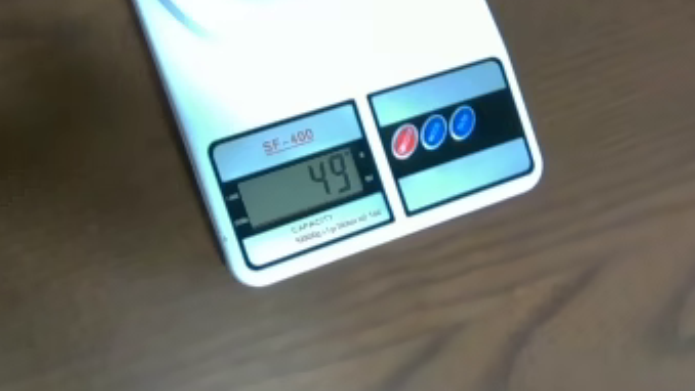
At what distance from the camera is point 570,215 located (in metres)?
0.336

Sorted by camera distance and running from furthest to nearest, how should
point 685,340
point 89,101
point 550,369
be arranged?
point 685,340
point 550,369
point 89,101

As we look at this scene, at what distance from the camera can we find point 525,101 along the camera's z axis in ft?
1.127

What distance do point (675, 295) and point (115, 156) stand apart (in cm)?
27.1

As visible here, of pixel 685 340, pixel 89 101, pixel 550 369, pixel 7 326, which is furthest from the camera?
pixel 685 340

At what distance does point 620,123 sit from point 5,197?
29.3 cm

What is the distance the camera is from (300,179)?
0.915 ft

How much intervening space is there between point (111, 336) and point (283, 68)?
0.434ft

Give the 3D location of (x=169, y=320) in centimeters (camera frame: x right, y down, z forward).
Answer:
(-7.4, 5.2, 26.7)

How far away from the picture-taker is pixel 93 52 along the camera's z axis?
0.936ft

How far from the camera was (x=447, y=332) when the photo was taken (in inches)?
11.91

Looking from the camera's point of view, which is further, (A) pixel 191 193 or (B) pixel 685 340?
(B) pixel 685 340

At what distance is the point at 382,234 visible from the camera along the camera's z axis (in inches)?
11.36

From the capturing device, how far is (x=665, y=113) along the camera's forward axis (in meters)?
0.366

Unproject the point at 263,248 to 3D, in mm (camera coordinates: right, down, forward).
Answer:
(-35, 22, 269)

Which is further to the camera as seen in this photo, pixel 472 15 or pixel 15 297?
pixel 472 15

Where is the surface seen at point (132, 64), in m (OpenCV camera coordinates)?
(-0.095, -0.058, 0.289)

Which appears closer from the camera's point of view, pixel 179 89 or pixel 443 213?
pixel 179 89

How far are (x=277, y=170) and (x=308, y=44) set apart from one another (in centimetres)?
5.6

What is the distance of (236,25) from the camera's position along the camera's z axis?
0.900 feet

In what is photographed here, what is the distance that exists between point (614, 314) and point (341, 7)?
7.47 inches

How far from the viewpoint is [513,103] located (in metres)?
0.317

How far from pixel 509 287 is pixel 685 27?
176mm
